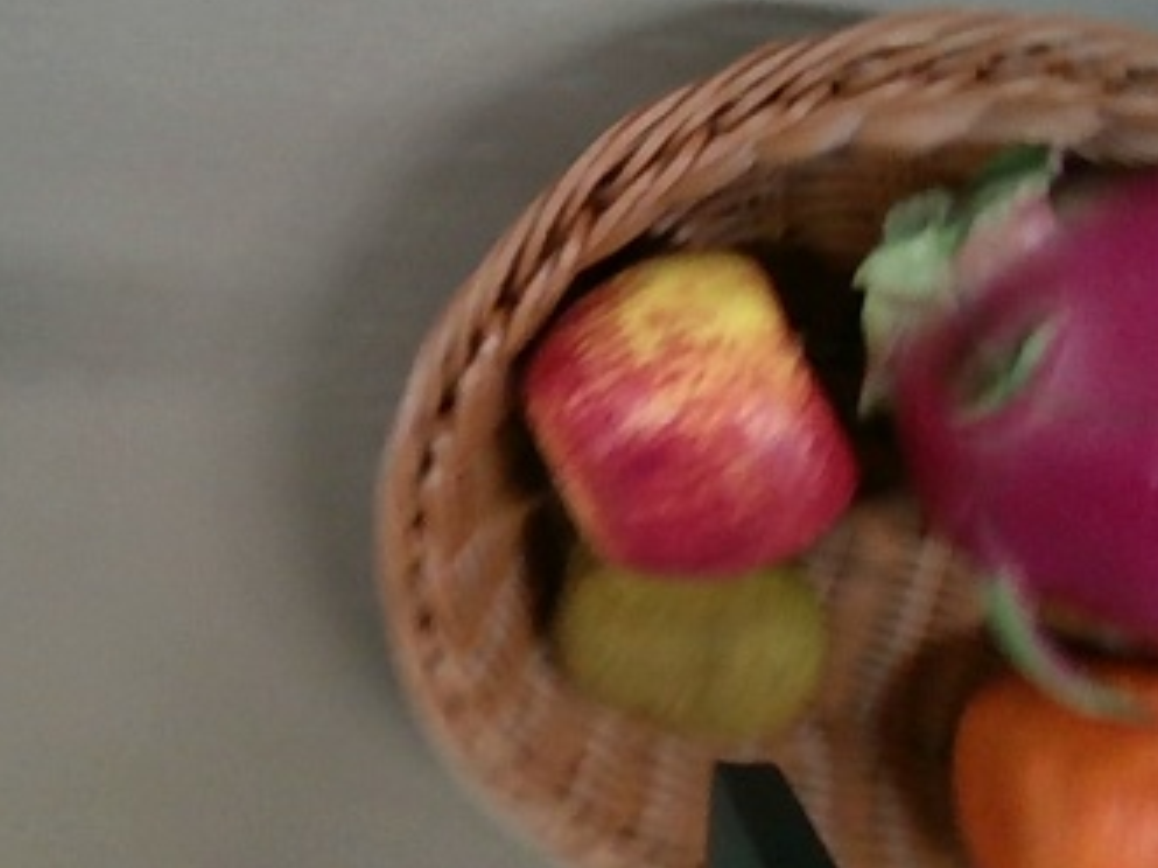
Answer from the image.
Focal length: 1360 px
Measure the width of the apple located at (690, 442) from the image. Answer in inches. Return JSON. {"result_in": 2.3}
If you measured from the camera, would the wicker basket located at (799, 197) or the apple located at (690, 442) be closer? Return JSON. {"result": "apple"}
